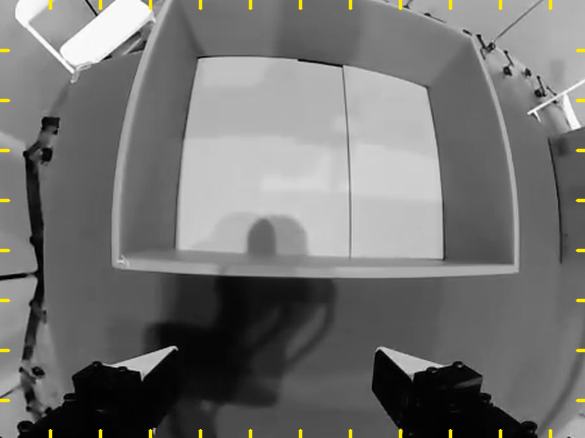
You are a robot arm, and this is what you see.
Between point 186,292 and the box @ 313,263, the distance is 0.186 metres.
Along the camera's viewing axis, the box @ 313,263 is 0.202 metres out.
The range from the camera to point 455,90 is 0.303 metres.
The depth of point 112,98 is 0.321 metres.
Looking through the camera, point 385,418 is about 0.310 metres away.
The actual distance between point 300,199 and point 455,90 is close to 0.275 metres.
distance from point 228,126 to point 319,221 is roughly 0.168 metres
